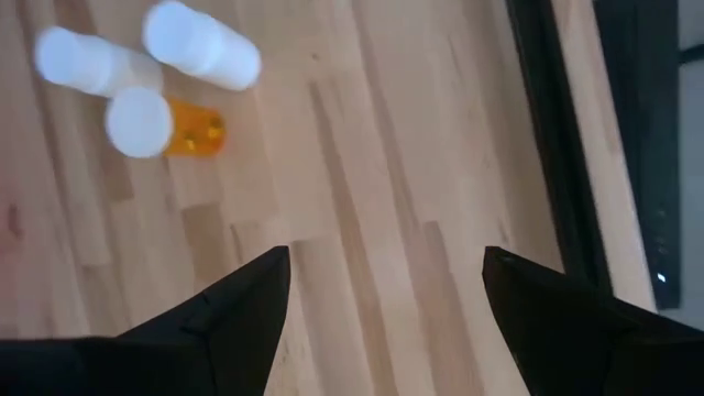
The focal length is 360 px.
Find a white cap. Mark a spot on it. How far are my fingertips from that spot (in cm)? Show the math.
Where the fingertips would meet: pixel (391, 260), depth ≈ 10.9 cm
White cap: pixel (138, 114), depth ≈ 22.1 cm
Ahead = object depth − fingertip depth = 22.1 − 10.9 = 11.2 cm
Right of the fingertips ≈ -14.7 cm
Down from the fingertips ≈ -7.1 cm
Straight-line distance = √(ahead² + right² + down²) = √(11.2² + (-14.7)² + (-7.1)²) = 19.8 cm
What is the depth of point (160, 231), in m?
0.304
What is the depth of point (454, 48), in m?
0.232
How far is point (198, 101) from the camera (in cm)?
28.5
